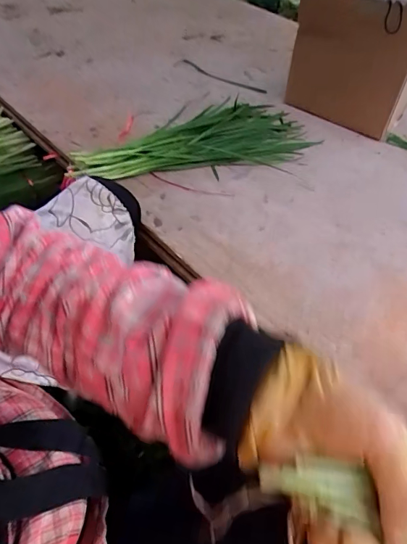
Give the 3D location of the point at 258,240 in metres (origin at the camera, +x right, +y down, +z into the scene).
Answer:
(0.078, -0.045, 0.588)

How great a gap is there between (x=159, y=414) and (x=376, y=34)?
0.737 metres

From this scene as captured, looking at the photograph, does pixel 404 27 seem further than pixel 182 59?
No

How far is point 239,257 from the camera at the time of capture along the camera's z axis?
1.844ft

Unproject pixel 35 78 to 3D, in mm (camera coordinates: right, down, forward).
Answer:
(-346, -397, 847)

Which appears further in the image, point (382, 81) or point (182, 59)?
point (182, 59)

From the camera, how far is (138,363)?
0.237 m

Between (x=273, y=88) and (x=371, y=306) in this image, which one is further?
(x=273, y=88)

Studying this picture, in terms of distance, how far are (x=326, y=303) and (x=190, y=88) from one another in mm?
596

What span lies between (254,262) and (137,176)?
0.813 ft

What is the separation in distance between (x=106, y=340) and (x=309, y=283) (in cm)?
35.5

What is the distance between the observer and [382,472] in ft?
0.606

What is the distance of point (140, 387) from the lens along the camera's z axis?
240mm

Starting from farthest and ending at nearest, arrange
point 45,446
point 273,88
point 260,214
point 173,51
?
point 173,51 → point 273,88 → point 260,214 → point 45,446

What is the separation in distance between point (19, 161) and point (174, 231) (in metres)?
0.422

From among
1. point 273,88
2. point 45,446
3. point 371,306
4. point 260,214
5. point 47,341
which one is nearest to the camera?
point 47,341

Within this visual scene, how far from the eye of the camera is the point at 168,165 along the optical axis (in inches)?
26.69

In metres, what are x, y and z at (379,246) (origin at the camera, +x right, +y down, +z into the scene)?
(0.254, -0.037, 0.594)

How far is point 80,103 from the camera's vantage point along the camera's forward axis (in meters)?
0.834

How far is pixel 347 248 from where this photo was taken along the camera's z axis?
0.584m

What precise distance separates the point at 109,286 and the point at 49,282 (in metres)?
0.041

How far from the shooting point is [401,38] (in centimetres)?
70.1

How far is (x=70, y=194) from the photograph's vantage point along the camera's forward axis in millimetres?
525
